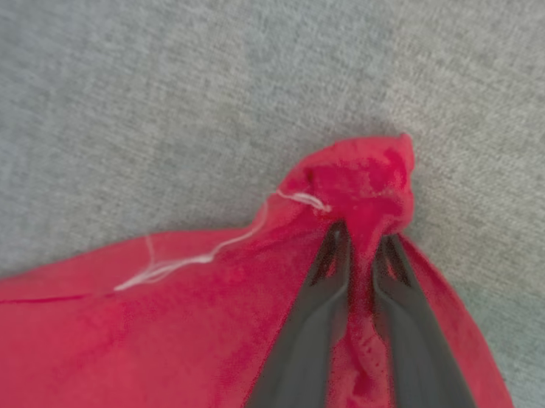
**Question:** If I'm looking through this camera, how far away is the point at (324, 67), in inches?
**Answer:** about 3.3 in

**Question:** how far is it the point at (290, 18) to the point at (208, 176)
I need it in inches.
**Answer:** about 1.7 in

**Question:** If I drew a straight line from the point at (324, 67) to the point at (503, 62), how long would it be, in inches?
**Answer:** about 1.7 in

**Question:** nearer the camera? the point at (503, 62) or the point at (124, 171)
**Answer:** the point at (503, 62)

